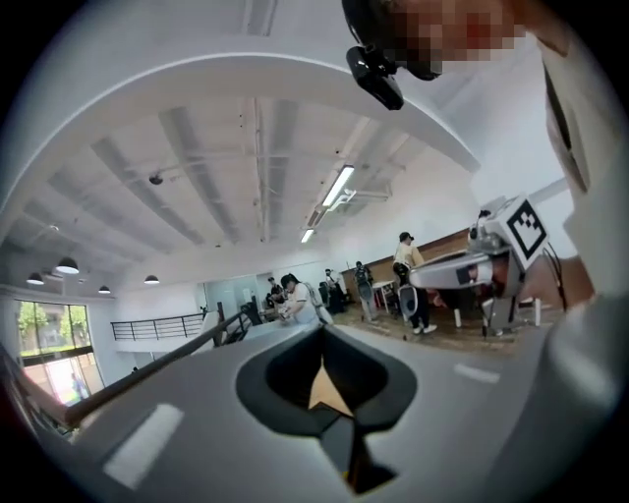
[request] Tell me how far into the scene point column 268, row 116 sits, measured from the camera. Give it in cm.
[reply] Depth: 157.7 centimetres.
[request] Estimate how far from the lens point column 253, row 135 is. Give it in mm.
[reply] 1781 millimetres from the camera.
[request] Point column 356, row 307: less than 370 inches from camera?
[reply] yes
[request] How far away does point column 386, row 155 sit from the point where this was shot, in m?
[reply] 2.576 metres.
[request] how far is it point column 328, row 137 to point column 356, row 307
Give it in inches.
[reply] Looks like 198.9 inches.
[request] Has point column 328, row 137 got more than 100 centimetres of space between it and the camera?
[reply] yes
